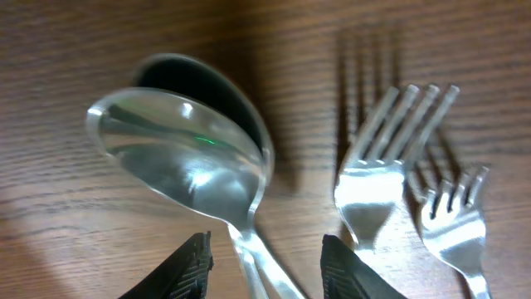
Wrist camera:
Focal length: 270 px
Is the large metal spoon at column 170, row 140 less than 22 millimetres away from the gripper tips or not? Return a boolean.
Answer: False
In this wrist-cam shot, is the fork at column 450, row 223 right of the fingers? Return a boolean.
Answer: True
How far in the gripper's pointing direction does the fork at column 450, row 223 lie beyond the fingertips in millimeters?
Answer: 19 millimetres.
